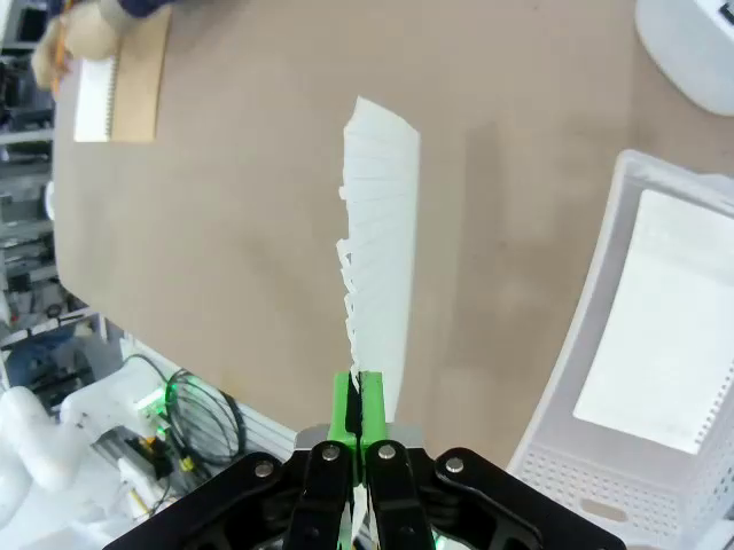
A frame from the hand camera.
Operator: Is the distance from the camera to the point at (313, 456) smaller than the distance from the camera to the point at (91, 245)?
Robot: Yes
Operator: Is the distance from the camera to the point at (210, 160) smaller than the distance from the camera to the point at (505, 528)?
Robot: No
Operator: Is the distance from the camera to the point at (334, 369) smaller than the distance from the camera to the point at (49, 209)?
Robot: Yes
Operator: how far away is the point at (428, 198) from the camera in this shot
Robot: 14.1 in
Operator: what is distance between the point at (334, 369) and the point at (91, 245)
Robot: 21.5 in
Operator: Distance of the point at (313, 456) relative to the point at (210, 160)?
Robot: 17.8 in
